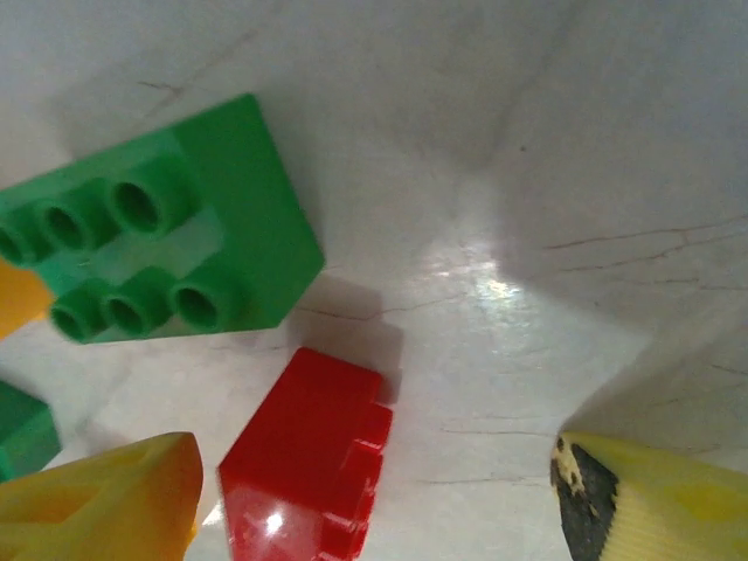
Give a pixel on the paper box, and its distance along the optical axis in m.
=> I can't tell, because I don't see any paper box.
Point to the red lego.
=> x=306, y=469
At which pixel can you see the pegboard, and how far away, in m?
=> I don't see any pegboard in this image.
